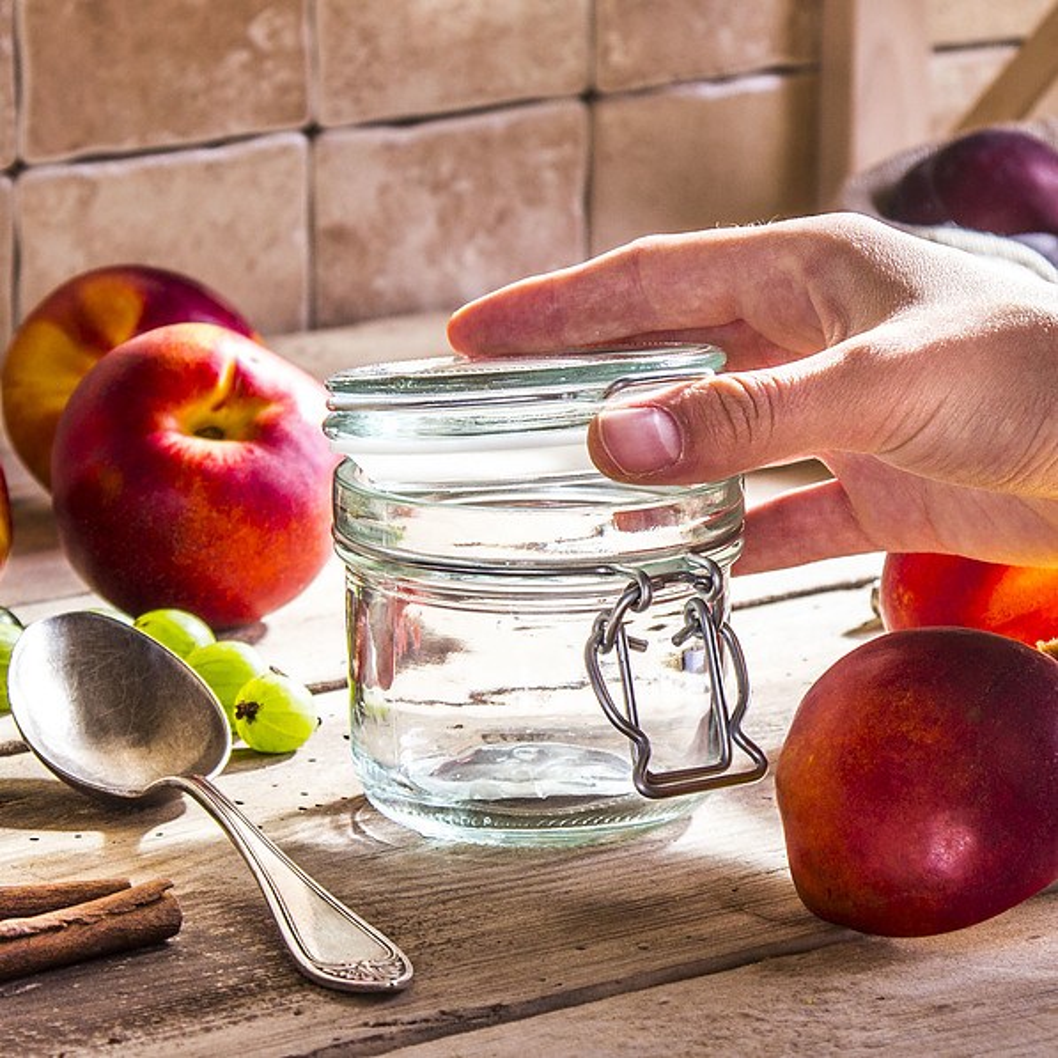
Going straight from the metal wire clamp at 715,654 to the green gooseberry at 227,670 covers 142 mm.
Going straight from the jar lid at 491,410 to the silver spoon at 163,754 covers 119 mm.
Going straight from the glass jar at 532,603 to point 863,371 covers 81 mm.
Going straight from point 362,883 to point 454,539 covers 69 mm.
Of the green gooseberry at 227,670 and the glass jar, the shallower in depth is the glass jar.
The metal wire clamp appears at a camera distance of 543 mm.
